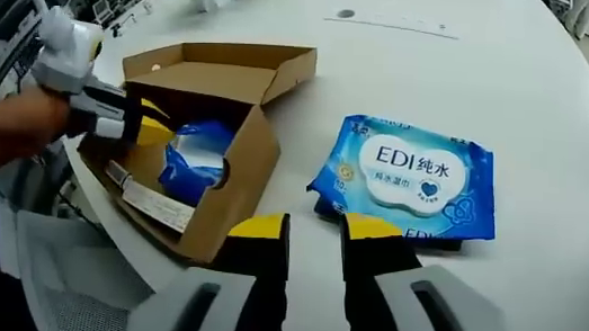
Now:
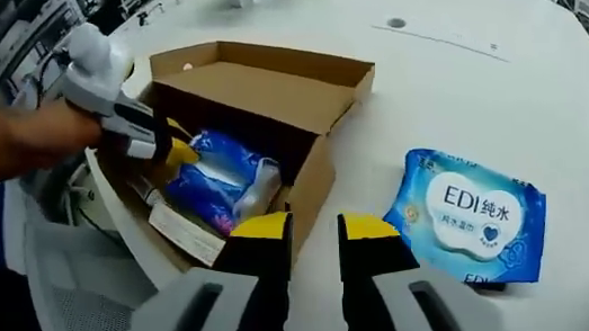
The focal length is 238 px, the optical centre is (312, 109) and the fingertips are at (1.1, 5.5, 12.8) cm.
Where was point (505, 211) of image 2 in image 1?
[444, 168]
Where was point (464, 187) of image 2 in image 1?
[398, 147]
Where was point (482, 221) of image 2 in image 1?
[419, 177]
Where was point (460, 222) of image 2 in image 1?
[394, 178]
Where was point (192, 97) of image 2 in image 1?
[160, 89]
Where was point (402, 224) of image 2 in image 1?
[335, 182]
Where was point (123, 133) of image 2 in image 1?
[90, 111]
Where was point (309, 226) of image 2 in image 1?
[256, 191]
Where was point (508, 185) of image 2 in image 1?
[448, 144]
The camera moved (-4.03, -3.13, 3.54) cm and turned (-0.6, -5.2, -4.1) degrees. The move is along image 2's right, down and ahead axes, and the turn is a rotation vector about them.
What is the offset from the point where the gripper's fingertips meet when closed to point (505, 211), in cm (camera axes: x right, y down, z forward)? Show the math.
In image 1: (444, 168)
Lens distortion: too large to triangulate
Estimated depth: about 15.4 cm
Right of the camera: about 18.3 cm
Down from the camera: about 9.7 cm
Offset = (right, down, depth) - fingertips = (18.3, 9.7, 15.4) - (1.1, 5.5, 12.8) = (17.2, 4.2, 2.6) cm
If I closed now, would that point be between the fingertips? no
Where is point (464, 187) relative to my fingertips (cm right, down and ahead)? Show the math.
In image 1: (398, 147)
Lens distortion: too large to triangulate
Estimated depth: about 18.3 cm
Right of the camera: about 14.4 cm
Down from the camera: about 7.4 cm
Offset = (right, down, depth) - fingertips = (14.4, 7.4, 18.3) - (1.1, 5.5, 12.8) = (13.3, 1.9, 5.5) cm
If I closed now, would that point be between the fingertips? no
